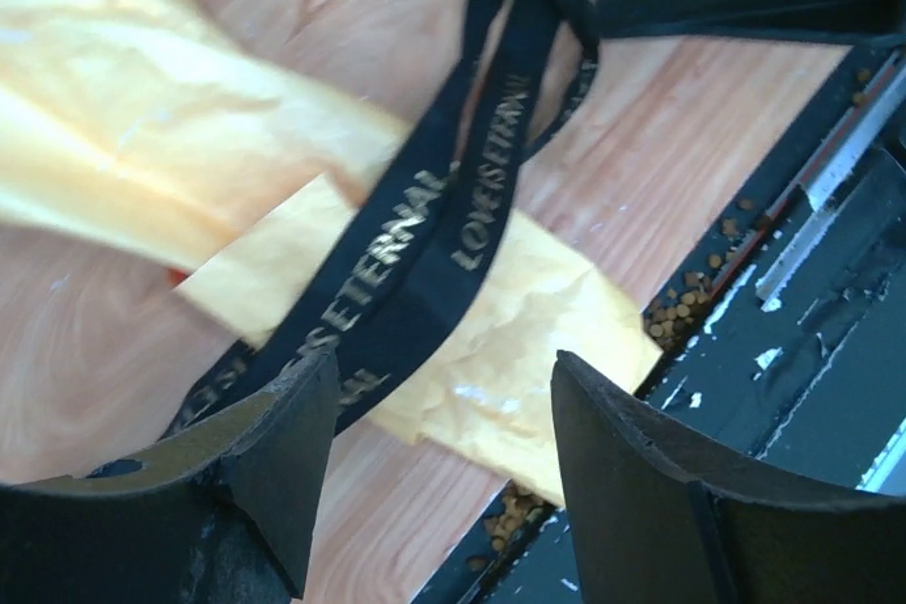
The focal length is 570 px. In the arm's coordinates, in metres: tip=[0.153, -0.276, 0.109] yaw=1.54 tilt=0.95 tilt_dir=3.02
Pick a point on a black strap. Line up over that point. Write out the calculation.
Black strap: pixel (384, 303)
Where the gripper would land: (428, 353)
Gap right in the image ≈ -0.015 m
Gap up in the image ≈ 0.016 m
Image right, in the arm's axes = (cos(yaw), sin(yaw)) = (cos(1.54), sin(1.54)) = (0.031, 1.000)
Image up, in the arm's axes = (-sin(yaw), cos(yaw)) = (-1.000, 0.031)
Move = gap right × image right + gap up × image up = -0.015 × (0.031, 1.000) + 0.016 × (-1.000, 0.031) = (-0.016, -0.015) m
Target = tip + move = (0.153, -0.276) + (-0.016, -0.015) = (0.137, -0.291) m
Length of the move = √((-0.016)² + (-0.015)²) = 0.022 m
Lined up to begin with (within 0.02 m)? 0.022 ≥ 0.02, so no
